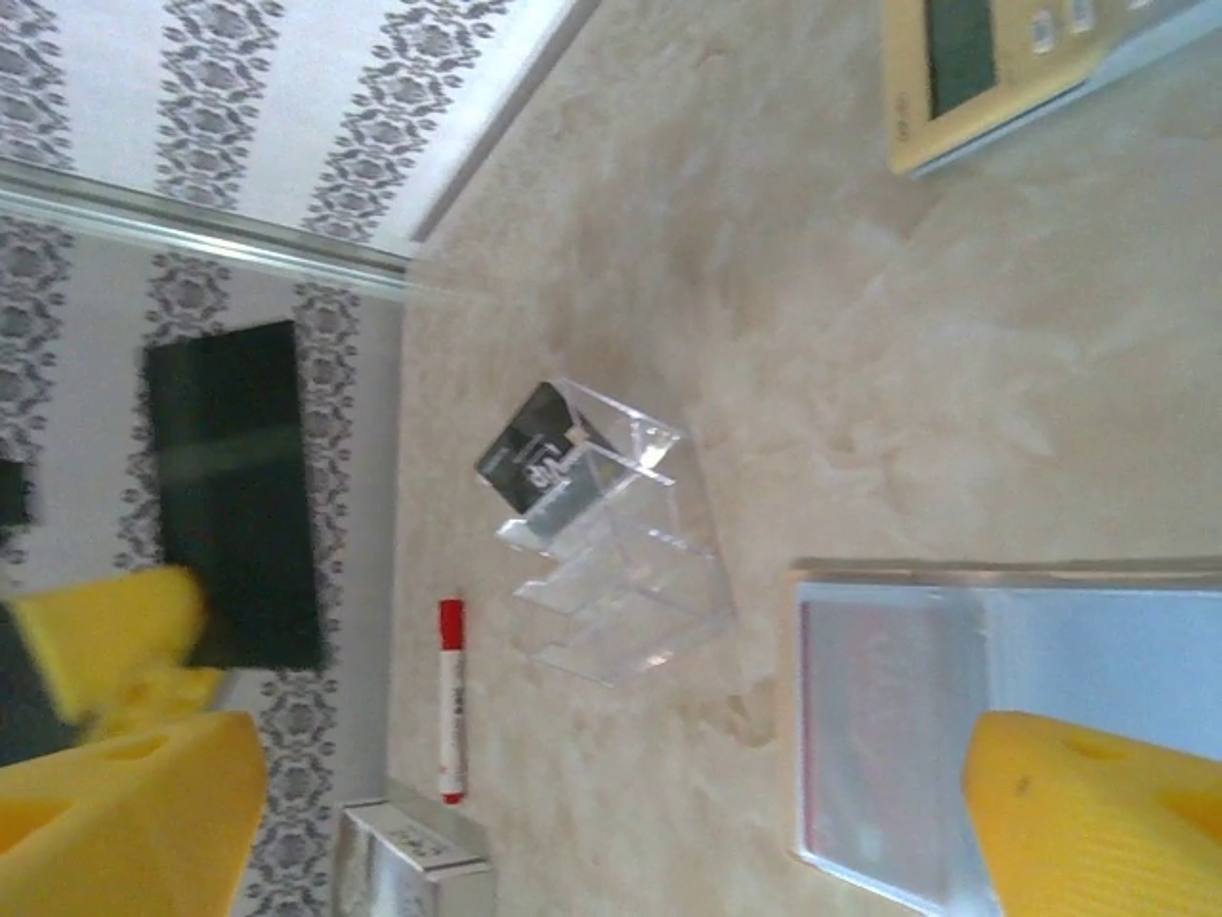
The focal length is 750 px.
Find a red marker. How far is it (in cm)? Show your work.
Pixel: (453, 698)
Edge pixels: (452, 598), (452, 803)
Apparent size = 803 - 598 = 205 px
Physical size: about 14.4 cm
Distance from the camera = focal length * physical size / apparent size = 750 * 14.4 / 205 = 52.7 cm
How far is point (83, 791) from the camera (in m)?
0.069
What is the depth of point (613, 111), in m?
0.447
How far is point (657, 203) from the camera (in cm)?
39.6
